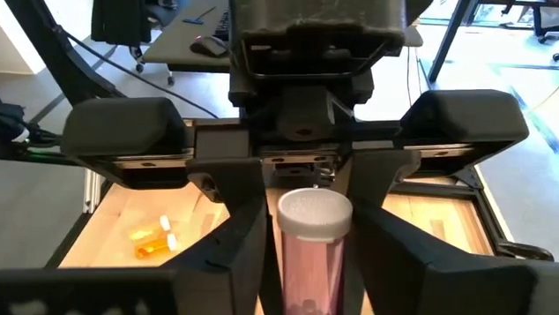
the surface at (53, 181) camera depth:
160.1 cm
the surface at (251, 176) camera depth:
11.1 cm
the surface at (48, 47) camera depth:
40.9 cm
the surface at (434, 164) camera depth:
11.9 cm
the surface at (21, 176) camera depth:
163.5 cm
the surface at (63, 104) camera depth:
207.0 cm
